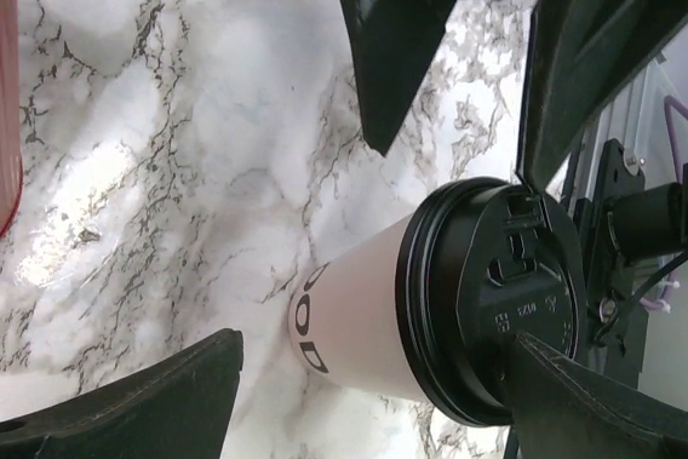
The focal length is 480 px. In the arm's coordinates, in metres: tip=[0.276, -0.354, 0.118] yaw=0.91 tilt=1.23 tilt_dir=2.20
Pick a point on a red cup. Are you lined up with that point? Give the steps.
Red cup: pixel (9, 158)
Going straight down, the gripper lands at: (251, 364)
Error right in the picture ≈ -0.104 m
Error up in the picture ≈ 0.072 m
Picture right, in the arm's axes = (cos(yaw), sin(yaw)) = (cos(0.91), sin(0.91)) = (0.614, 0.790)
Picture up, in the arm's axes = (-sin(yaw), cos(yaw)) = (-0.790, 0.614)
Move = error right × picture right + error up × picture up = -0.104 × (0.614, 0.790) + 0.072 × (-0.790, 0.614) = (-0.121, -0.038) m
Target = tip + move = (0.276, -0.354) + (-0.121, -0.038) = (0.155, -0.392) m
Length of the move = √((-0.121)² + (-0.038)²) = 0.127 m
Lined up (within 0.02 m)? 0.127 ≥ 0.02, so no
